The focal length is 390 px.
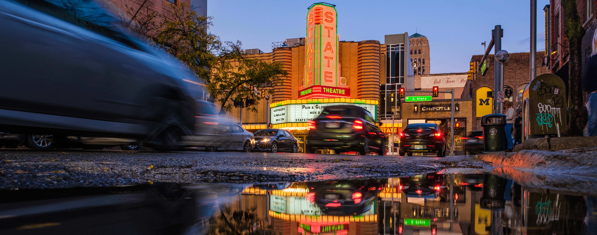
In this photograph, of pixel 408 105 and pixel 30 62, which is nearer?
pixel 30 62

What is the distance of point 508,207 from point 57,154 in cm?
626

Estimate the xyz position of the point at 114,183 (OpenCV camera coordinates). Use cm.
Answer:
(-124, 45, 260)

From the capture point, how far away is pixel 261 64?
23.9 m

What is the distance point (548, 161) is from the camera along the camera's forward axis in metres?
5.27

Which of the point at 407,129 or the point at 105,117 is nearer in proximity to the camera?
the point at 105,117

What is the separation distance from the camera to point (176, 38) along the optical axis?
22531 mm

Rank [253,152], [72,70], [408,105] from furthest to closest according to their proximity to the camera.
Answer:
[408,105] > [253,152] > [72,70]

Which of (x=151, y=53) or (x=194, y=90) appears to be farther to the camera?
(x=194, y=90)

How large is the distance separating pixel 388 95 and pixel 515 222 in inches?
1720

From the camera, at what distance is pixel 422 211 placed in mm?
1853

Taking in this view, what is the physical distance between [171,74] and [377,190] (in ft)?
14.8

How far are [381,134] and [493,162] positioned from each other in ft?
22.9

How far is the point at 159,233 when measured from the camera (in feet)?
4.14

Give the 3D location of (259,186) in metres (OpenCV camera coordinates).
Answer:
(-0.28, 0.49, 2.75)

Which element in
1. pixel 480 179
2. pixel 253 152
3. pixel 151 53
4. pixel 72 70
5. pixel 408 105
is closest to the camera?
pixel 480 179

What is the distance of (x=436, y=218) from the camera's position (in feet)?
5.58

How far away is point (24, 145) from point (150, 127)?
1031cm

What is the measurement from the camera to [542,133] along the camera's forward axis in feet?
33.4

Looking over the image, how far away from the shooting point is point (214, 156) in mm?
7547

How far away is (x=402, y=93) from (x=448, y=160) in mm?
21011

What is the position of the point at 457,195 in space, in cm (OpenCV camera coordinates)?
(103, 51, 250)

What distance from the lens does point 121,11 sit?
22.9ft
